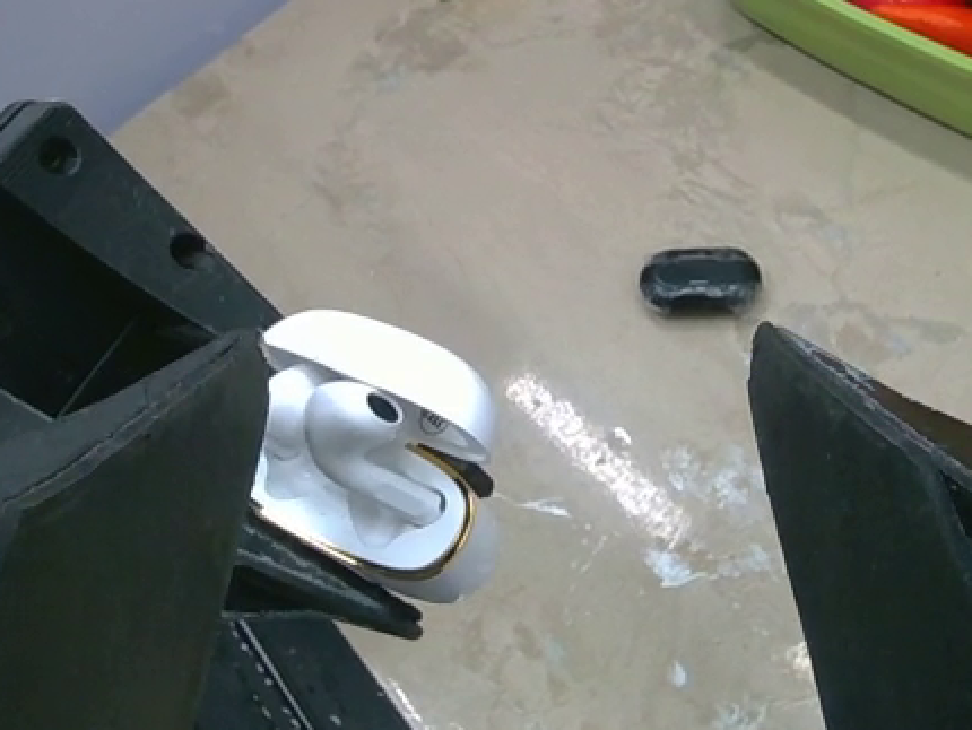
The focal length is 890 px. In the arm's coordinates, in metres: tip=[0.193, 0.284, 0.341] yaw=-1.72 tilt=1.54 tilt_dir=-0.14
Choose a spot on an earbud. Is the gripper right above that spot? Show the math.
Earbud: at (346, 419)
Where the gripper would land: (678, 708)
Error right in the picture: about -0.030 m
Error up in the picture: about -0.007 m (measured parallel to the ground, though from here the point appears above the landing spot)
Picture right, in the arm's axes = (cos(yaw), sin(yaw)) = (cos(-1.72), sin(-1.72)) = (-0.149, -0.989)
Picture up, in the arm's axes = (-sin(yaw), cos(yaw)) = (0.989, -0.149)
Move = error right * picture right + error up * picture up = -0.030 * (-0.149, -0.989) + (-0.007) * (0.989, -0.149) = (-0.002, 0.031) m
Goal = tip + move = (0.193, 0.284) + (-0.002, 0.031) = (0.191, 0.315) m
Distance to move = sqrt((-0.002)^2 + 0.031^2) = 0.031 m
Lined up (within 0.02 m)? 0.031 >= 0.02, so no
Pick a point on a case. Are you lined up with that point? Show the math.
Case: at (378, 475)
Where the gripper would land: (678, 708)
Error right in the picture: about -0.027 m
Error up in the picture: about -0.013 m (measured parallel to the ground, though from here the point appears above the landing spot)
Picture right, in the arm's axes = (cos(yaw), sin(yaw)) = (cos(-1.72), sin(-1.72)) = (-0.149, -0.989)
Picture up, in the arm's axes = (-sin(yaw), cos(yaw)) = (0.989, -0.149)
Move = error right * picture right + error up * picture up = -0.027 * (-0.149, -0.989) + (-0.013) * (0.989, -0.149) = (-0.009, 0.029) m
Goal = tip + move = (0.193, 0.284) + (-0.009, 0.029) = (0.184, 0.313) m
Distance to move = sqrt((-0.009)^2 + 0.029^2) = 0.030 m
Lined up (within 0.02 m)? 0.030 >= 0.02, so no
